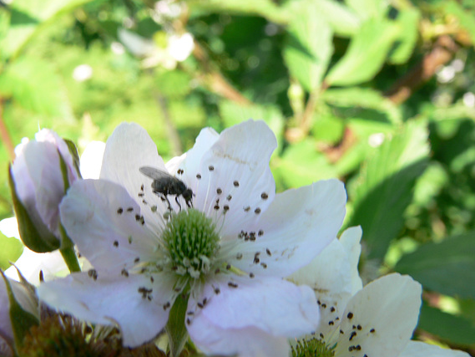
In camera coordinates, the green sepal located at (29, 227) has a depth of 0.074 meters.
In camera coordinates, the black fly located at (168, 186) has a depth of 0.079 meters.
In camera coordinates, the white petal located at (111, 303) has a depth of 0.072 meters.
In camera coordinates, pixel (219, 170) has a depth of 0.085 meters.
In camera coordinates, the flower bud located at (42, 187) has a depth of 0.073 meters.
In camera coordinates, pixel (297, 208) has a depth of 0.080 meters.
